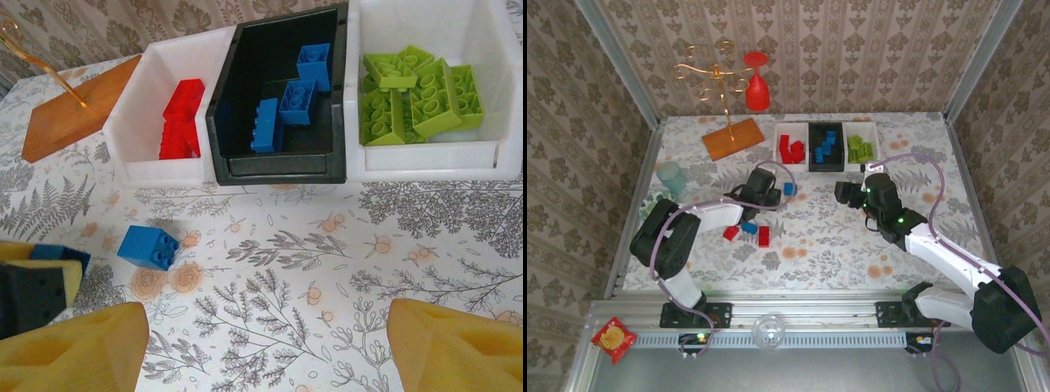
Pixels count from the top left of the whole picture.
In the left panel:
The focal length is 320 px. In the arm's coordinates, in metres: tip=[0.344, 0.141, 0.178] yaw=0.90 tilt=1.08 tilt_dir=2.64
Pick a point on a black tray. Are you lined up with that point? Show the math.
Black tray: pixel (220, 106)
Spot straight below the gripper: (339, 373)
Gap right in the picture: about -0.066 m
Gap up in the picture: about 0.214 m
Picture right, in the arm's axes = (cos(yaw), sin(yaw)) = (cos(0.90), sin(0.90)) = (0.622, 0.783)
Picture up, in the arm's axes = (-sin(yaw), cos(yaw)) = (-0.783, 0.622)
Move = gap right * picture right + gap up * picture up = -0.066 * (0.622, 0.783) + 0.214 * (-0.783, 0.622) = (-0.209, 0.081) m
Goal = tip + move = (0.344, 0.141) + (-0.209, 0.081) = (0.135, 0.222) m
Length of the move = sqrt((-0.209)^2 + 0.081^2) = 0.224 m
Lined up (within 0.02 m)? 0.224 >= 0.02, so no
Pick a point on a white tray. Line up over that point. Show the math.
White tray: pixel (507, 90)
Spot straight below the gripper: (339, 373)
Gap right in the picture: about 0.149 m
Gap up in the picture: about 0.159 m
Picture right, in the arm's axes = (cos(yaw), sin(yaw)) = (cos(0.90), sin(0.90)) = (0.622, 0.783)
Picture up, in the arm's axes = (-sin(yaw), cos(yaw)) = (-0.783, 0.622)
Move = gap right * picture right + gap up * picture up = 0.149 * (0.622, 0.783) + 0.159 * (-0.783, 0.622) = (-0.032, 0.216) m
Goal = tip + move = (0.344, 0.141) + (-0.032, 0.216) = (0.312, 0.357) m
Length of the move = sqrt((-0.032)^2 + 0.216^2) = 0.218 m
Already lined up (within 0.02 m)? 0.218 >= 0.02, so no
